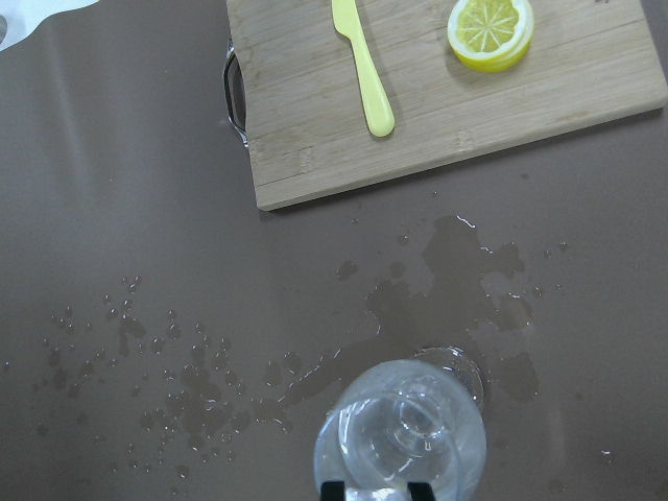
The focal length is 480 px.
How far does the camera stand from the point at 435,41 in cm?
40.1

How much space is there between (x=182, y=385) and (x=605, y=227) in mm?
387

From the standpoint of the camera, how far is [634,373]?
0.343 meters

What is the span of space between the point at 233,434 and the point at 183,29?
1.331 ft

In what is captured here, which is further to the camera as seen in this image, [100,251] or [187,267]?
[100,251]

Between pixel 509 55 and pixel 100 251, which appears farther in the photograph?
pixel 100 251

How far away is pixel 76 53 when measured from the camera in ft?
1.783

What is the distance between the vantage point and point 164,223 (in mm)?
482

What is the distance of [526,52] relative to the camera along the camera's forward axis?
37.7 cm

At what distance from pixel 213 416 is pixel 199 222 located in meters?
0.182

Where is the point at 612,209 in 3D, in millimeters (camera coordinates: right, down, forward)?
(207, -30, 360)

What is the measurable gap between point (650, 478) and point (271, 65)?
446mm

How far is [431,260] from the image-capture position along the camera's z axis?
397 millimetres

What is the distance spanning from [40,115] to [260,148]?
298mm

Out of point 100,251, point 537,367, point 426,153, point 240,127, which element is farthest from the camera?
point 100,251

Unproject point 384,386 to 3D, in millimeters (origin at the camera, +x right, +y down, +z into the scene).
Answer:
(22, 61, 215)

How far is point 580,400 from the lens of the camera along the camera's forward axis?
0.352 m

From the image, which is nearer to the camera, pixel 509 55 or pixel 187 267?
pixel 509 55

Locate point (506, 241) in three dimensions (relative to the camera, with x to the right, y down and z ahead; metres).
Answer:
(0.135, -0.006, 0.381)

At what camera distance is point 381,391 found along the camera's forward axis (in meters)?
0.211

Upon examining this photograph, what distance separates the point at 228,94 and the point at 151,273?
0.633ft

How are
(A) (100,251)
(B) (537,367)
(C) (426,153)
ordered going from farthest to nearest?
(A) (100,251)
(C) (426,153)
(B) (537,367)

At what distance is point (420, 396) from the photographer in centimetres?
21.0
